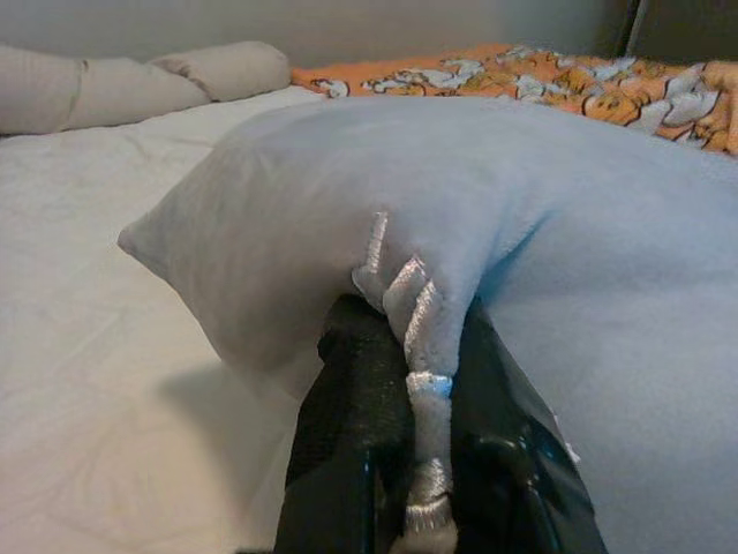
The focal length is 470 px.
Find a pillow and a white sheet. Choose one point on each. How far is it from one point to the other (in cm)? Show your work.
Pillow: pixel (39, 83), depth ≈ 88.1 cm
White sheet: pixel (140, 449), depth ≈ 33.4 cm
Gap across the image ≈ 67.4 cm
Depth gap = 88.1 − 33.4 = 54.7 cm
Straight-line distance = √(gap across the image² + depth gap²) = √(67.4² + 54.7²) = 86.8 cm
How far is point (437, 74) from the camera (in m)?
1.268
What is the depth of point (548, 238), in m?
0.105
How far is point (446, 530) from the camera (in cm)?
6.2
